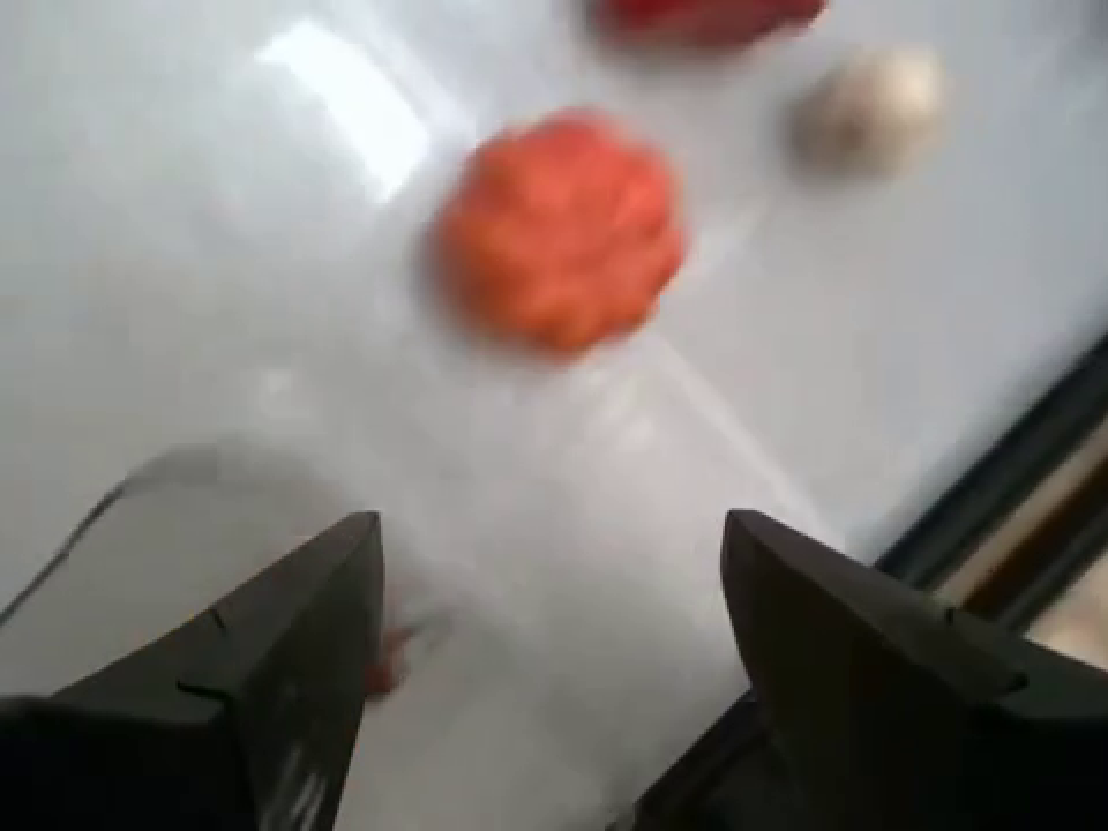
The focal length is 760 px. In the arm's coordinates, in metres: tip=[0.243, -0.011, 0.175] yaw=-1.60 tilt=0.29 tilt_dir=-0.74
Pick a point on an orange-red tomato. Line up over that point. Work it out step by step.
Orange-red tomato: at (562, 231)
Where the gripper would land: (417, 402)
Error right in the image ≈ 0.042 m
Error up in the image ≈ 0.060 m
Image right, in the arm's axes = (cos(yaw), sin(yaw)) = (cos(-1.60), sin(-1.60)) = (-0.029, -1.000)
Image up, in the arm's axes = (-sin(yaw), cos(yaw)) = (1.000, -0.029)
Move = error right × image right + error up × image up = 0.042 × (-0.029, -1.000) + 0.060 × (1.000, -0.029) = (0.059, -0.044) m
Target = tip + move = (0.243, -0.011) + (0.059, -0.044) = (0.302, -0.055) m
Distance to move = √(0.059² + (-0.044)²) = 0.074 m
Lined up before the move (within 0.02 m)? 0.074 ≥ 0.02, so no
